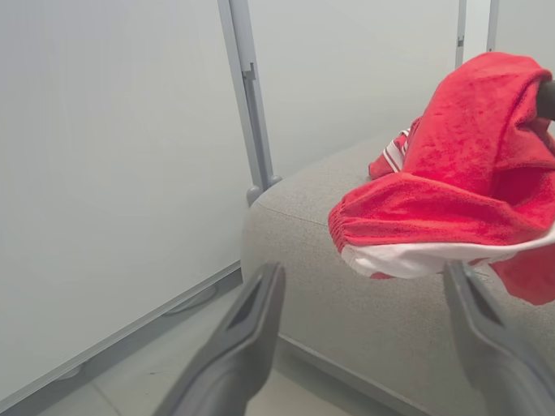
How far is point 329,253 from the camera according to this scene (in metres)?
0.497

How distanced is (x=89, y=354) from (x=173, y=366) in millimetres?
143

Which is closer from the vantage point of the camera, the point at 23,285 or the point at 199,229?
the point at 23,285

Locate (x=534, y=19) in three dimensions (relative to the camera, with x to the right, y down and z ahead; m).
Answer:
(0.772, -0.584, 1.074)

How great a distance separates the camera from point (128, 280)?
79.6 cm

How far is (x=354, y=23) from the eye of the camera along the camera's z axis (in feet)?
3.413

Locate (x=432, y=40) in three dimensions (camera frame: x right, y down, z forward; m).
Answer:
(0.540, -0.598, 1.328)

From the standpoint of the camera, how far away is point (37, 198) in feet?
2.157

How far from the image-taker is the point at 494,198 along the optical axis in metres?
0.165

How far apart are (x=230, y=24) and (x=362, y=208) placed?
71.8 centimetres

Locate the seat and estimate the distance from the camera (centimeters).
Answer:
[402, 332], 43.8 centimeters

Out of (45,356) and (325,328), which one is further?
(45,356)

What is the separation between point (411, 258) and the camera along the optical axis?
0.169 m

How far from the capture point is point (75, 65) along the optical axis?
0.645 m

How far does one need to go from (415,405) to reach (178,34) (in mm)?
700

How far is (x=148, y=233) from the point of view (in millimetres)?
798

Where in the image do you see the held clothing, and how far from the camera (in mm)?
(484, 171), 161 mm

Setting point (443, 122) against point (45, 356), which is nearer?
point (443, 122)

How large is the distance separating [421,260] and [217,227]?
761 mm
